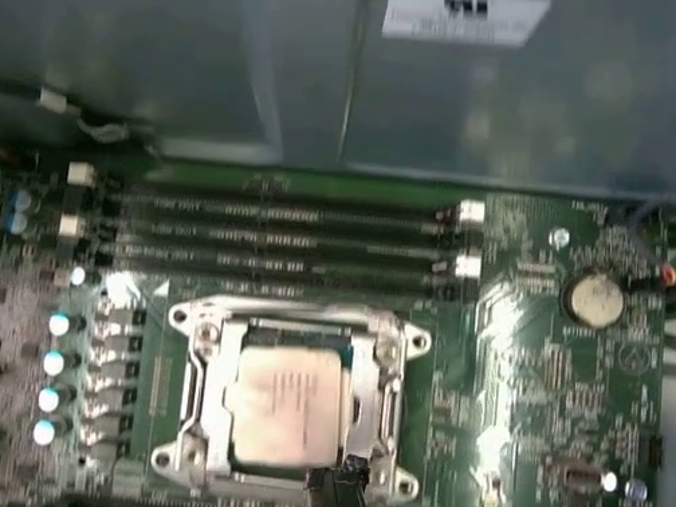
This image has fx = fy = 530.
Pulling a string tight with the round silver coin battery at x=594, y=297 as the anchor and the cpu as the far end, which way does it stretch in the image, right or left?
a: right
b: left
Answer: b: left
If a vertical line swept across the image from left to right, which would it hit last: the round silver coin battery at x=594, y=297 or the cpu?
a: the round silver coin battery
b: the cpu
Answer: a: the round silver coin battery
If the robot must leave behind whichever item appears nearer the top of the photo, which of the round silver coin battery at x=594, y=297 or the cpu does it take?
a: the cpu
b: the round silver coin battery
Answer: a: the cpu
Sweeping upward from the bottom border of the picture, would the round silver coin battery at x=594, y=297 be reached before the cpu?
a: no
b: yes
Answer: a: no
